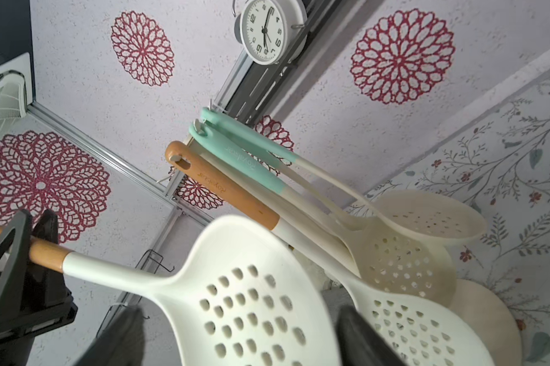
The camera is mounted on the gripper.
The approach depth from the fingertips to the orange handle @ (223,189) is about 0.17 m.
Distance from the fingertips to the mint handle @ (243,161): 0.19 m.
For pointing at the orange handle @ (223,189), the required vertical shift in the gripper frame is down.
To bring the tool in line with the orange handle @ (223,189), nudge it left.
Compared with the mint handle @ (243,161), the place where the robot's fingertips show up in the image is lower.
